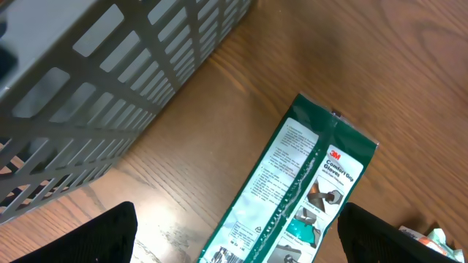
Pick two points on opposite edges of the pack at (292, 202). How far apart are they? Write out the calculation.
Actual size ≈ 13.1 cm
Edges: (249, 175), (330, 225)
Apparent size = √((330 - 249)² + (225 - 175)²) = 95 px
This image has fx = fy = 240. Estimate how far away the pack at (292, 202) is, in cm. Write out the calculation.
Depth = focal length × actual size / apparent size = 240 × 13.1 / 95 = 33.1 cm
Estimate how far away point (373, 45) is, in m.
0.365
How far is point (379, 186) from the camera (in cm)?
34.4
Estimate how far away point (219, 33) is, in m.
0.265
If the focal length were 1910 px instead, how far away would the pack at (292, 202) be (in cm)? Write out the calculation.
Depth = focal length × actual size / apparent size = 1910 × 13.1 / 95 = 263.4 cm
